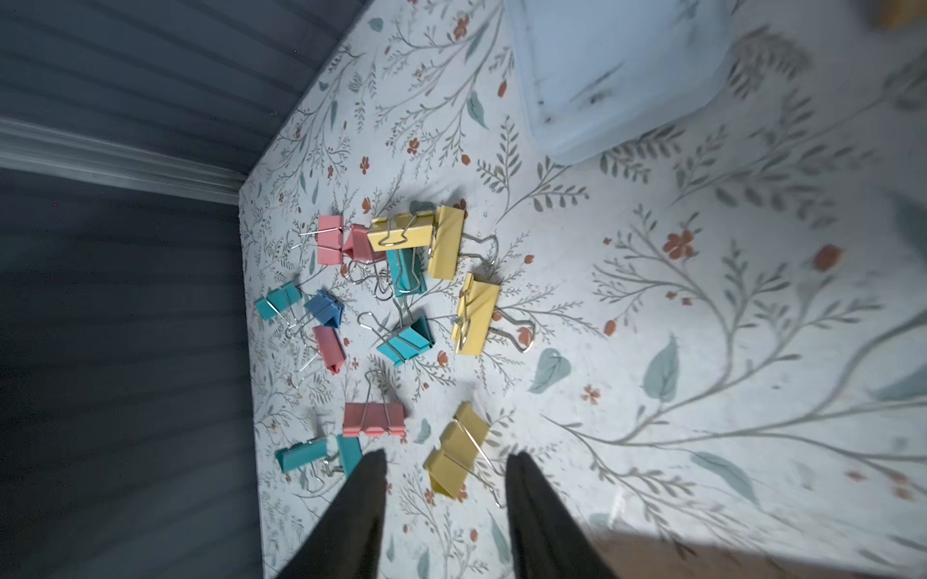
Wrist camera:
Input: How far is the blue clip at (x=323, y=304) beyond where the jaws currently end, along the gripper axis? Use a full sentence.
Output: The forward offset of the blue clip at (x=323, y=304) from the gripper's fingertips along the approach axis is 0.260 m.
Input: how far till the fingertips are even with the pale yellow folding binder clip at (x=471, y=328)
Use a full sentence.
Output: Only counting the approach direction, the pale yellow folding binder clip at (x=471, y=328) is forward of the fingertip plane by 0.127 m.
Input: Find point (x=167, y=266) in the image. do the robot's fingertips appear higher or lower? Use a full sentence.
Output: The robot's fingertips are lower in the image.
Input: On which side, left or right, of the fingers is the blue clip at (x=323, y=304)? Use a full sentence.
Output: For alignment with the blue clip at (x=323, y=304), the direction of travel is left.
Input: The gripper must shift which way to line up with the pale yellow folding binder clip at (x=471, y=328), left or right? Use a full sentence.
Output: With respect to the fingers, the pale yellow folding binder clip at (x=471, y=328) is located on the right.
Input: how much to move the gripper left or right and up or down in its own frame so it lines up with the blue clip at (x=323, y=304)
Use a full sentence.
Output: Aligning the claw with the blue clip at (x=323, y=304) in the tool frame takes 0.147 m left and 0.099 m down.
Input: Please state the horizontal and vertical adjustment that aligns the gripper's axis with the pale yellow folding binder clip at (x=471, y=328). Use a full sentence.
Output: To center the pale yellow folding binder clip at (x=471, y=328) on the tool axis, the gripper moves 0.014 m right and 0.040 m down.
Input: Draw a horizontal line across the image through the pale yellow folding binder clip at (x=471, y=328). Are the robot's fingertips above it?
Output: No.
